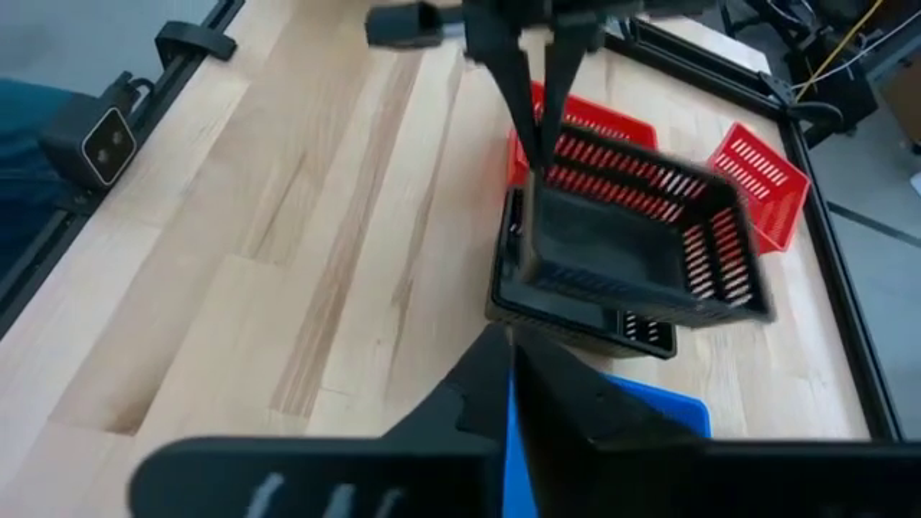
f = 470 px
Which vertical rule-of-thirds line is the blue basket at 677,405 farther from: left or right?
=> left
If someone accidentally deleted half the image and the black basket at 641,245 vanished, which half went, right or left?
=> right
